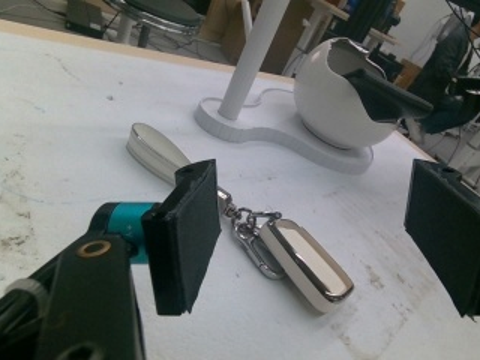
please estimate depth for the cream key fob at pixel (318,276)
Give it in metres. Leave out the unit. 0.194
